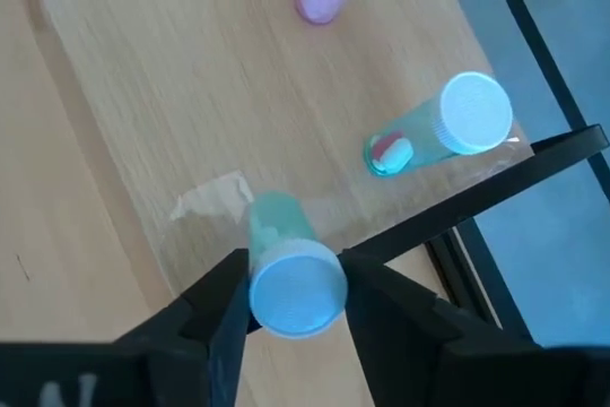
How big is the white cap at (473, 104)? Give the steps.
Real span ≈ 2.7 cm
Endpoints: (473, 72), (473, 153)
Span in the image = 153 - 72 = 81 px
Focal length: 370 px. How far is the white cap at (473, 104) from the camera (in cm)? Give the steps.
Distance = focal length * real span / span in the image = 370 * 2.7 / 81 = 12.3 cm
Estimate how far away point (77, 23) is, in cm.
16.5
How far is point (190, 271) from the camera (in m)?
0.160
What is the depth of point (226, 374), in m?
0.076
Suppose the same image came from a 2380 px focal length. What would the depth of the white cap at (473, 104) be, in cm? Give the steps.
Distance = focal length * real span / span in the image = 2380 * 2.7 / 81 = 79.3 cm
